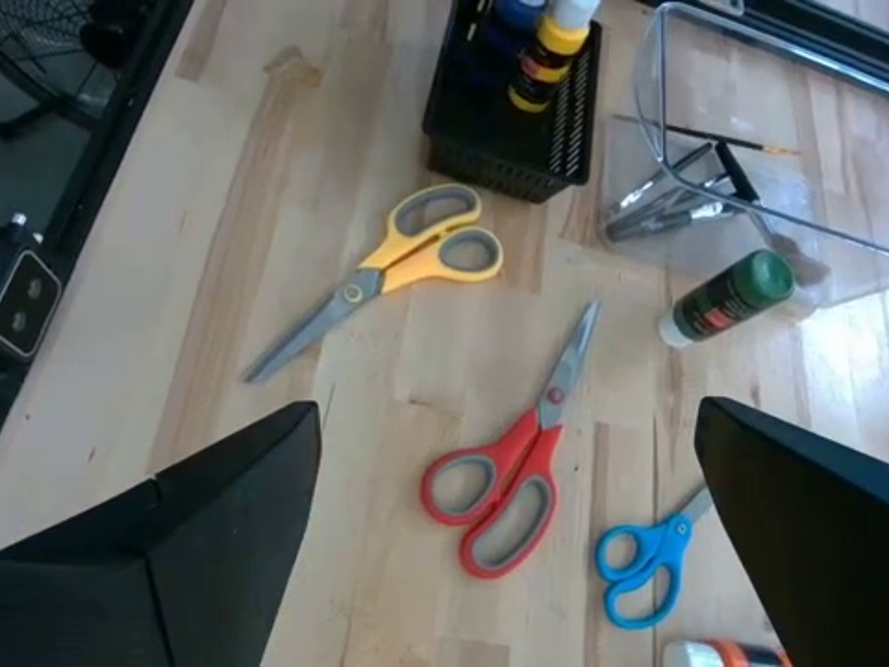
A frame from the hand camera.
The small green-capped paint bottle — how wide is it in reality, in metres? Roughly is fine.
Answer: 0.03 metres.
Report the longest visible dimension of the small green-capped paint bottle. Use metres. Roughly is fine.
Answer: 0.10 metres.
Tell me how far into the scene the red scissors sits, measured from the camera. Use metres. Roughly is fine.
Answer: 0.36 metres.
